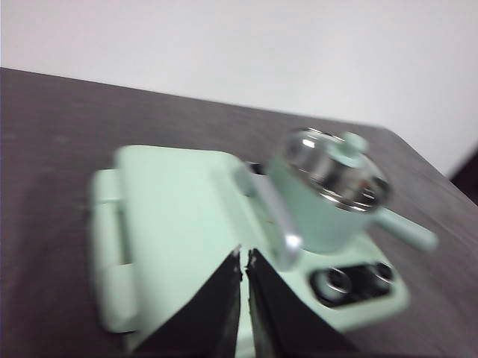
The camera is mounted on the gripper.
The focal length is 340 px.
With respect to the gripper tips, the lateral displacement of the lid is 4 in to the right.
In the pointing direction, the distance still to close between the jaws and the lid is 12 in.
